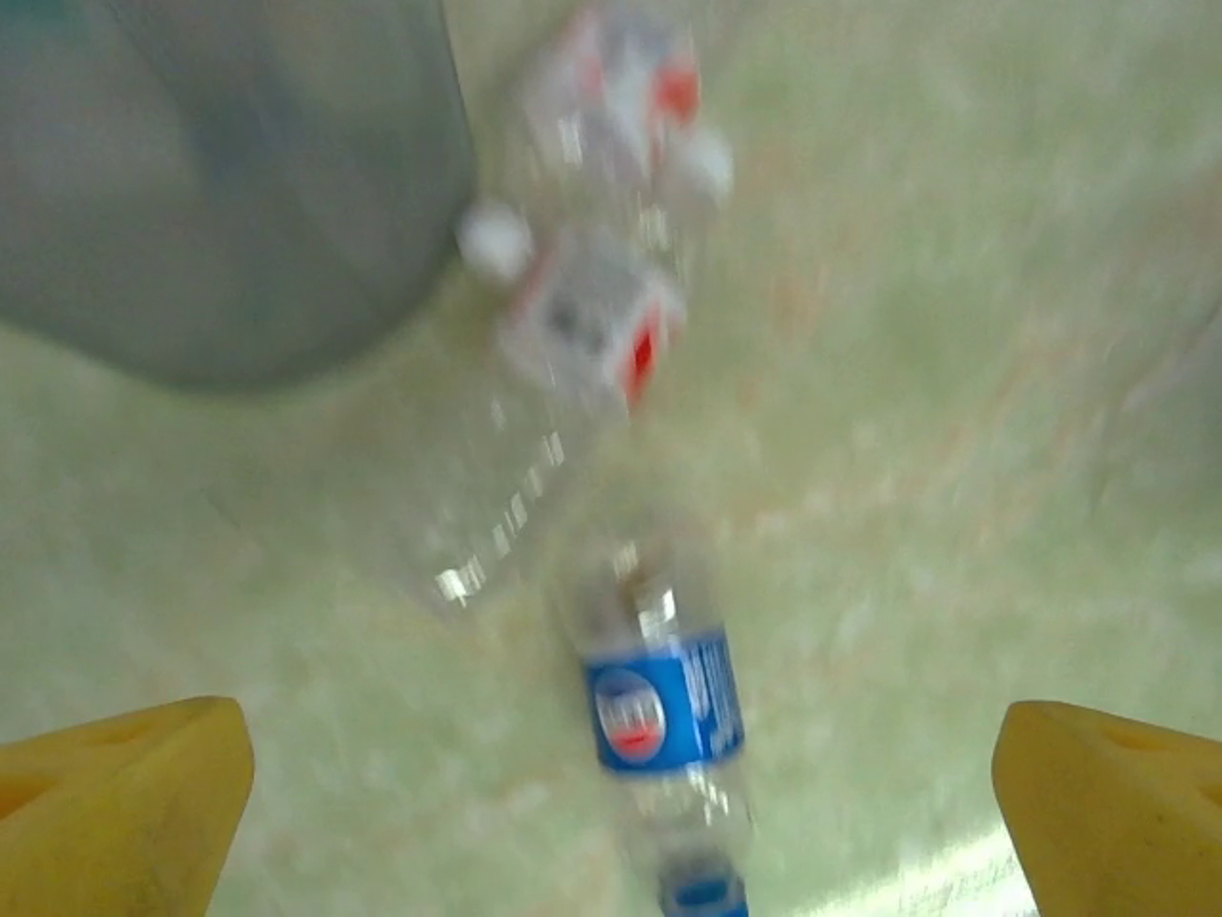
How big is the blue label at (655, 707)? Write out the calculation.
Physical span ≈ 5.2 cm
Endpoints: (592, 720), (736, 692)
Apparent span = √((736 − 592)² + (720 − 692)²) = 147 px
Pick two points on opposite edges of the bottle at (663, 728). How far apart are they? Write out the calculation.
Physical span ≈ 5.1 cm
Endpoints: (596, 745), (738, 710)
Apparent span = √((738 − 596)² + (745 − 710)²) = 146 px
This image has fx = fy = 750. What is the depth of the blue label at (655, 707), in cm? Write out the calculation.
Distance from the camera = focal length × physical span ÷ apparent span = 750 × 5.2 ÷ 147 = 26.5 cm
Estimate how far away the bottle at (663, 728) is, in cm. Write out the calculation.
Distance from the camera = focal length × physical span ÷ apparent span = 750 × 5.1 ÷ 146 = 26.2 cm
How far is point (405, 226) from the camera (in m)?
0.308
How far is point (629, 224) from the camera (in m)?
0.360
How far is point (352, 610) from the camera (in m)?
0.320
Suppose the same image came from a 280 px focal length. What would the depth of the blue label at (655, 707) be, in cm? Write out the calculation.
Distance from the camera = focal length × physical span ÷ apparent span = 280 × 5.2 ÷ 147 = 9.9 cm
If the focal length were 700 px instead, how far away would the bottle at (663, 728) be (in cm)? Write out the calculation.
Distance from the camera = focal length × physical span ÷ apparent span = 700 × 5.1 ÷ 146 = 24.5 cm
